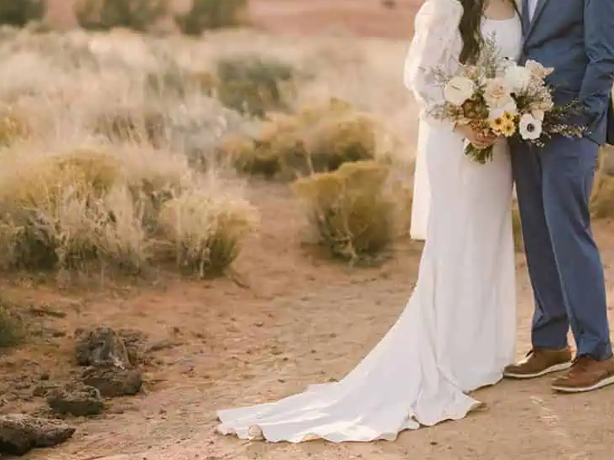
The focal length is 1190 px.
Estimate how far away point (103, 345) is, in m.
6.86
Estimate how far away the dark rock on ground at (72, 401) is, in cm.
603.5
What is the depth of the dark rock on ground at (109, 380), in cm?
643.4
